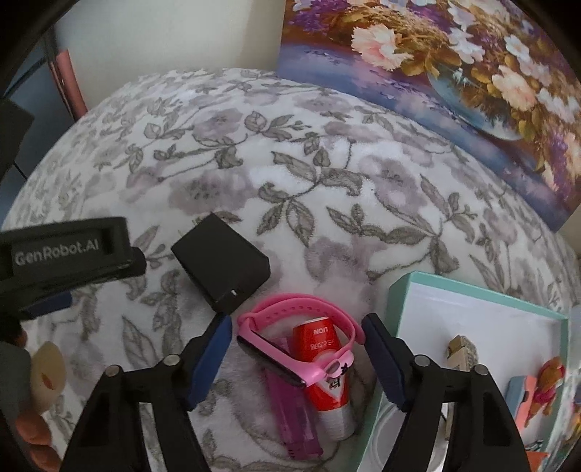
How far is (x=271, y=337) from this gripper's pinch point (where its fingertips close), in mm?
21

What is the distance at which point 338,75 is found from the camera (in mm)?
251

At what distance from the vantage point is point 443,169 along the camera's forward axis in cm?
20.8

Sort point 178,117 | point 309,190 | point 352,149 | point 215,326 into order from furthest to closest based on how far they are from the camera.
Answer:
point 178,117 > point 352,149 > point 309,190 > point 215,326

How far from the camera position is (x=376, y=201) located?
178 millimetres

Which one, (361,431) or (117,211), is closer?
(361,431)

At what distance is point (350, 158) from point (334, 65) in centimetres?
19.3

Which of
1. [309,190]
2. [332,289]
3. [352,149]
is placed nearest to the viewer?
[332,289]

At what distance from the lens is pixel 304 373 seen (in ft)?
0.303

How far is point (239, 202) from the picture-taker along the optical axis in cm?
17.2

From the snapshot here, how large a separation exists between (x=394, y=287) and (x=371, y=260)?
29 mm

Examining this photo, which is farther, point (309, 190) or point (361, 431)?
point (309, 190)

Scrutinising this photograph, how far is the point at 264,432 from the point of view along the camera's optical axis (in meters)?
0.105

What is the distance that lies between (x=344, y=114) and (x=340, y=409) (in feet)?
0.991

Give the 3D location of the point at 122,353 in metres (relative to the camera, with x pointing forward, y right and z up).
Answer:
(0.116, -0.127, -0.072)

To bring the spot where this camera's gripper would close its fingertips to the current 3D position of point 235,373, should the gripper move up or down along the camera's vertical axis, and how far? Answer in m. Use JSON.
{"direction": "down", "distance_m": 0.036}

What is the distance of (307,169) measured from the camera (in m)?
0.189

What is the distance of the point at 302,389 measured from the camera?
0.358 feet

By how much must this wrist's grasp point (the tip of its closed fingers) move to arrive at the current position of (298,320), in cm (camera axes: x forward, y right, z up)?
(0.8, 0.1, -0.4)

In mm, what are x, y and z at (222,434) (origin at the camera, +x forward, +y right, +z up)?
(102, -46, -114)

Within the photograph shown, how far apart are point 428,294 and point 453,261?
0.050m

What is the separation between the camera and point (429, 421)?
1.63 inches

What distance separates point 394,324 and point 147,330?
161 mm

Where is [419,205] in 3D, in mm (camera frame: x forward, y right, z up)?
(180, 116, 47)

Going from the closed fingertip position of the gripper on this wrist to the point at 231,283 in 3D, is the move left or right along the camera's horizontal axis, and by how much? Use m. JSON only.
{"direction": "left", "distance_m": 0.035}

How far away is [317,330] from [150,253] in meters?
0.138

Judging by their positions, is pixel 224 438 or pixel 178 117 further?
pixel 178 117
